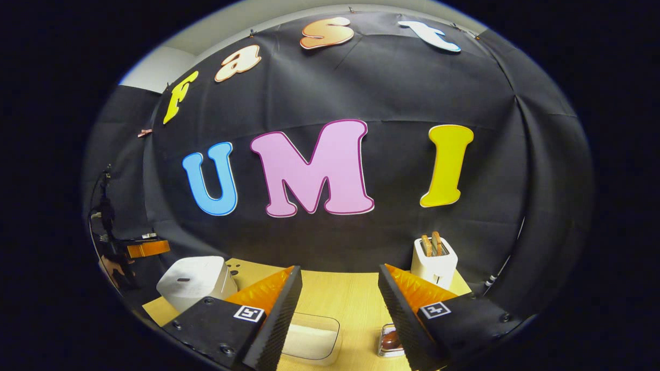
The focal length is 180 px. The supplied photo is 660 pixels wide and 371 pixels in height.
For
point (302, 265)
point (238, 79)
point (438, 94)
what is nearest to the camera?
point (438, 94)

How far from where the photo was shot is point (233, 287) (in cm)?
44.3

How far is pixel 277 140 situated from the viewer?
0.496 m

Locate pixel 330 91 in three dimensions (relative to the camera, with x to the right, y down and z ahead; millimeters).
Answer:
(-2, -324, 452)

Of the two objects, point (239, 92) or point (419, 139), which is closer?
point (419, 139)

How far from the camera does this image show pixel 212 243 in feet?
2.331

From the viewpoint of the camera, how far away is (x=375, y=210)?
0.519 meters

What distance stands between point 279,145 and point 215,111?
354 millimetres

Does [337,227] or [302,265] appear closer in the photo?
[337,227]

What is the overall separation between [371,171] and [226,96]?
0.627 m

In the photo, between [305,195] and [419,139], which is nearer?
[419,139]

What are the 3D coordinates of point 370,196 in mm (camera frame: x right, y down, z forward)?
(119, 38, 504)

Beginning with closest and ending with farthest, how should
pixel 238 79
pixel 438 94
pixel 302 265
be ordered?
pixel 438 94
pixel 238 79
pixel 302 265

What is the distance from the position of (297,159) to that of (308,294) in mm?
545

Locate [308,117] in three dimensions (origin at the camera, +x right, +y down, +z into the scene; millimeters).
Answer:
(-63, -228, 474)

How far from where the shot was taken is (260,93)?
1.593 feet

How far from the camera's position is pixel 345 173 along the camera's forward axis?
0.487m

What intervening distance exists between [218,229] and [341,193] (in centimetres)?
61.2

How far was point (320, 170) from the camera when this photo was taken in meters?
0.496

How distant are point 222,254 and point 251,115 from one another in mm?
816

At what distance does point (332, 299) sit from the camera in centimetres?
47.6

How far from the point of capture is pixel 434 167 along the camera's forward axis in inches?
17.51

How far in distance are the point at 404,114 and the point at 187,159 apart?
0.854 meters
